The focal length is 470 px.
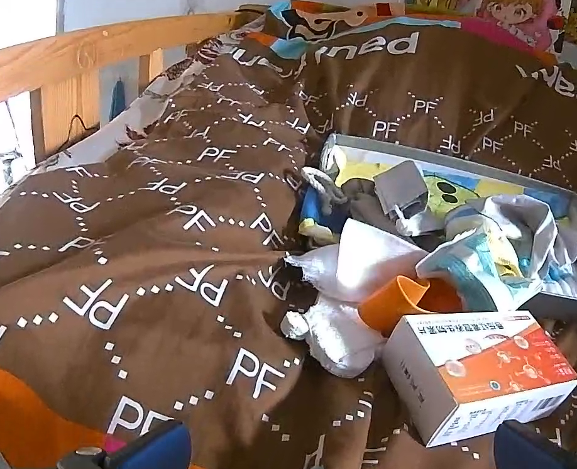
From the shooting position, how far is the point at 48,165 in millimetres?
376

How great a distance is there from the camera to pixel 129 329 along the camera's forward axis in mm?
245

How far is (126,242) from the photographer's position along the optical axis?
10.57 inches

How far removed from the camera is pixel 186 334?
0.856 ft

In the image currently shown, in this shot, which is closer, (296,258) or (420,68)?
(296,258)

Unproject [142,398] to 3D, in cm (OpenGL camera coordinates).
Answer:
(-7.7, -8.1, -22.3)

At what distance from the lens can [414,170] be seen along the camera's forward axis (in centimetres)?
43.1

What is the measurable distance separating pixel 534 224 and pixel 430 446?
0.821 ft

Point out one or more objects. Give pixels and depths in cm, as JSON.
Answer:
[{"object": "bed", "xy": [85, 229], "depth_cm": 30.2}, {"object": "orange cup", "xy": [400, 298], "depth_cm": 30.6}]

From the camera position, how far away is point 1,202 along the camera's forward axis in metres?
0.302

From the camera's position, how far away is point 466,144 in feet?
2.039

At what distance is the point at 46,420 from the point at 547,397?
0.308 metres

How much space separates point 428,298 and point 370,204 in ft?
0.401

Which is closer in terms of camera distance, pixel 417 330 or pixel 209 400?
pixel 209 400

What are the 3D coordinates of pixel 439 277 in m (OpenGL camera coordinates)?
(0.114, -0.031, -0.341)

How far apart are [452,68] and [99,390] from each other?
2.258 feet

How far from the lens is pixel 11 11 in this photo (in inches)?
51.95

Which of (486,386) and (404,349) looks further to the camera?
(404,349)
